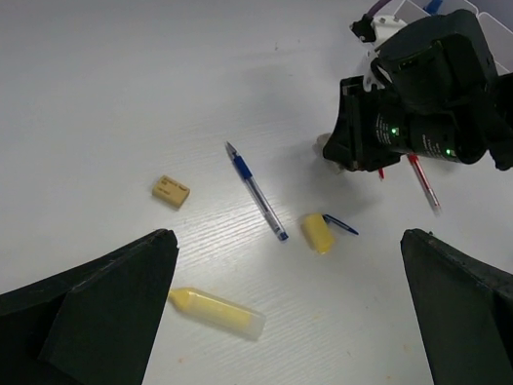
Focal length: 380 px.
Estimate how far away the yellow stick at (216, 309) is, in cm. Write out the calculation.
Actual size ≈ 2.8 cm
Edges: (210, 326), (220, 299)
Size in pixels = √((220 − 210)² + (326 − 299)²) = 29 px
Depth = focal length × actual size / size in pixels = 380 × 2.8 / 29 = 36.7 cm
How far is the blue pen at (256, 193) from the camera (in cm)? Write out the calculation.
Actual size ≈ 13.5 cm
Edges: (226, 142), (284, 240)
Size in pixels = √((284 − 226)² + (240 − 142)²) = 114 px
Depth = focal length × actual size / size in pixels = 380 × 13.5 / 114 = 45.0 cm
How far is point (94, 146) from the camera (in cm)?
40.0
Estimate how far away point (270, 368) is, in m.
0.36
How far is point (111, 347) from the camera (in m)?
0.10
